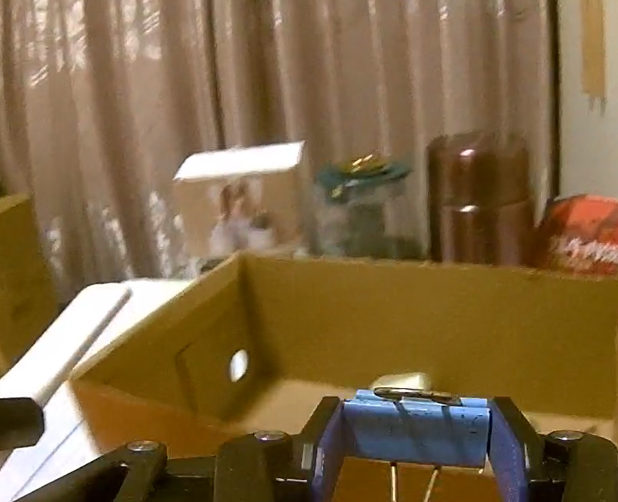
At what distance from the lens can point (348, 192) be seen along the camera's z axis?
23.18 inches

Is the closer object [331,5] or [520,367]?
[520,367]

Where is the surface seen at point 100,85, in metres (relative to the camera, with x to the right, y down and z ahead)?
(-0.649, -0.498, 1.627)

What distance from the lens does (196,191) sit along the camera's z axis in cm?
60.0

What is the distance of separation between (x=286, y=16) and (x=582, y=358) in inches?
50.10

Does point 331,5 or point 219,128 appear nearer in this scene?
point 331,5

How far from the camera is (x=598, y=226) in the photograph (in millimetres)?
545

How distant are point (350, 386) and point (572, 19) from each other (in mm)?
974

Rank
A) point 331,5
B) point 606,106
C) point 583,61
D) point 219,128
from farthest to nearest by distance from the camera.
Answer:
point 219,128, point 331,5, point 583,61, point 606,106

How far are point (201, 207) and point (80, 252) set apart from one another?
140.9 centimetres

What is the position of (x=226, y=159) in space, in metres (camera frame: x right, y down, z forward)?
(-0.093, -0.100, 0.631)

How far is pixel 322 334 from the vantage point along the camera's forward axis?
0.51m

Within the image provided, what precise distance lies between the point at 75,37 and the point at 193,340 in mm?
1472

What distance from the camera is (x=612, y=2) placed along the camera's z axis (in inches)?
30.74

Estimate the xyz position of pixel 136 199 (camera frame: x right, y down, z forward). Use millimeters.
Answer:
(-548, -161, 1759)

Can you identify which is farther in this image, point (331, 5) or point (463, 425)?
point (331, 5)

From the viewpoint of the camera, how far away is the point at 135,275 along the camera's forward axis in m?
1.86

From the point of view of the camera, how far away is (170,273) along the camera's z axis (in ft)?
5.95

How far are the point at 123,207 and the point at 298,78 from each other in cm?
70.4

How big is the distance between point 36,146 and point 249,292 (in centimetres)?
154.1

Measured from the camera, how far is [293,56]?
146.1cm

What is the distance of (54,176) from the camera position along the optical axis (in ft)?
5.79

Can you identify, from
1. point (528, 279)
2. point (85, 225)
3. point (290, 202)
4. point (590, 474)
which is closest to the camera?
point (590, 474)
